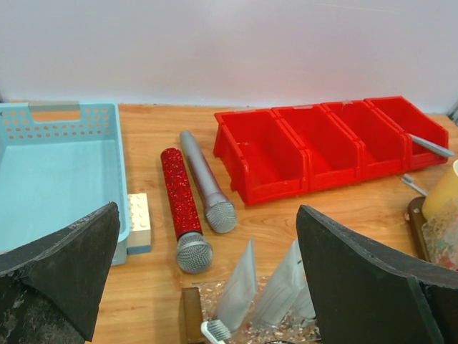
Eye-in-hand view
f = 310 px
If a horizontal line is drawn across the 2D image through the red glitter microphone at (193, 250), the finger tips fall above it.
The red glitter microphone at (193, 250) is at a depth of 0.405 metres.
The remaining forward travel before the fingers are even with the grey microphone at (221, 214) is 0.164 metres.
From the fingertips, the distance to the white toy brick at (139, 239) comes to 0.292 metres.
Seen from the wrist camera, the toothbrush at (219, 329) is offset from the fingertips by 0.008 metres to the right.
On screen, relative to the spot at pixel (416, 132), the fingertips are lower.
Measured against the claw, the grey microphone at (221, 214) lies right.
